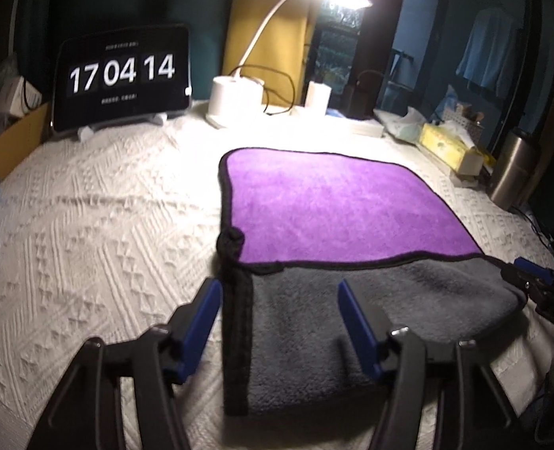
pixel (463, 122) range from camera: 16.4 in
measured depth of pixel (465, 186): 14.3 in
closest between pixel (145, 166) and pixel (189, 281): pixel (189, 281)
